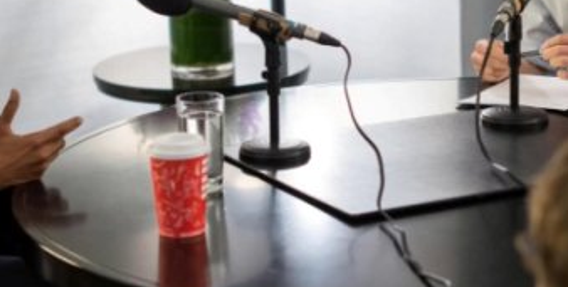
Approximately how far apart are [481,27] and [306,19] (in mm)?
529

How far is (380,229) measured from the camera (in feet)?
6.30

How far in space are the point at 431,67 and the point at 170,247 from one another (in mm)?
2032

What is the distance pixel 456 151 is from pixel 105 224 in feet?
1.80

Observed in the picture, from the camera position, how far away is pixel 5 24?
3.53 meters

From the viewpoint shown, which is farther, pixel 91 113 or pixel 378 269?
pixel 91 113

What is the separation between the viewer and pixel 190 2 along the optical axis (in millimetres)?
2147

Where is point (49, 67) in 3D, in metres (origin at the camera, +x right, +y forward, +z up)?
(-0.55, 3.64, 0.18)

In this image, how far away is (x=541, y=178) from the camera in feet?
3.61

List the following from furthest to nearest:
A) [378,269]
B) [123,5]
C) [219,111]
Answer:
[123,5]
[219,111]
[378,269]

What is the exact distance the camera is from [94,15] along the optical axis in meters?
3.71

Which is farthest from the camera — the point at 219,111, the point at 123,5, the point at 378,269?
the point at 123,5

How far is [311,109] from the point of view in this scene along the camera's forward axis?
2.60 meters

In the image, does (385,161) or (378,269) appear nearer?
(378,269)

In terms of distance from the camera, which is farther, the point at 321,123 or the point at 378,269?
the point at 321,123

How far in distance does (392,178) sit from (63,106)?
171cm

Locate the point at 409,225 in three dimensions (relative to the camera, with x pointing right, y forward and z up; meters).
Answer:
(0.16, 1.93, -0.10)

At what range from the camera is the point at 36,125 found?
3643 millimetres

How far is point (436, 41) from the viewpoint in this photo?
3.78 m

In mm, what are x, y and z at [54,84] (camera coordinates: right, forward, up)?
(-541, 3654, 140)

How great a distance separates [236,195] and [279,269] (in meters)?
0.32

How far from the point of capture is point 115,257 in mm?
1869

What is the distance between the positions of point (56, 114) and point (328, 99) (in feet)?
3.84
